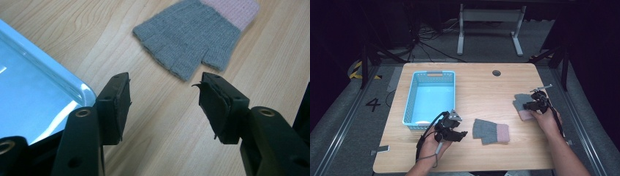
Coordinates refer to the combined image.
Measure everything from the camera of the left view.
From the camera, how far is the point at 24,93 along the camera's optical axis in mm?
162

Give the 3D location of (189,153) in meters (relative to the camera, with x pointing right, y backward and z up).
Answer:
(0.035, -0.161, -0.066)

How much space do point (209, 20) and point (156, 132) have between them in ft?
0.539

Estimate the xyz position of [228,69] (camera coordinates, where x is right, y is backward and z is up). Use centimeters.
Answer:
(9.1, -19.7, 2.3)

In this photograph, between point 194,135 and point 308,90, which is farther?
point 308,90

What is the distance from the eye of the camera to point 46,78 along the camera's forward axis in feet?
0.553

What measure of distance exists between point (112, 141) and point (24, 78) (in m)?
0.148

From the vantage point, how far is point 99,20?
0.202m

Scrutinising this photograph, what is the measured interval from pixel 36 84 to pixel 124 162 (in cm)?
12.3

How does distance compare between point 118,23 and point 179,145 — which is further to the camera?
point 118,23

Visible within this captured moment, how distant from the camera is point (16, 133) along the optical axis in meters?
0.150

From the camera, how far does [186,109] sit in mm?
175

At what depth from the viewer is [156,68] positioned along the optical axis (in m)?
0.187

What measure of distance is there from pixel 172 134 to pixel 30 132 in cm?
13.8

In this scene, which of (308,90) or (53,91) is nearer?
(53,91)

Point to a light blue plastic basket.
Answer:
(47, 73)

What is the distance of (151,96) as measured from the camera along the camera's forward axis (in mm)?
176

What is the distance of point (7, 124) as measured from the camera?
15.1 centimetres
